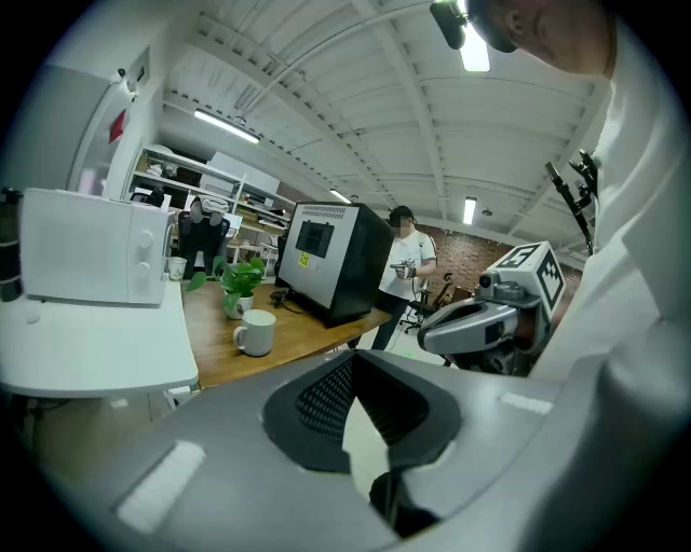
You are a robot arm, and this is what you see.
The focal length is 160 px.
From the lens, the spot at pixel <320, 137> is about 2.35 m away.
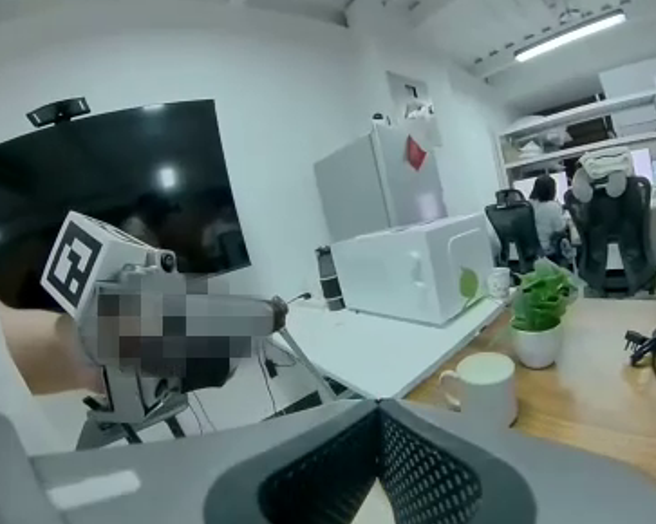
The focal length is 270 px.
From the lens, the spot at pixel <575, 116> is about 2.04 m away.
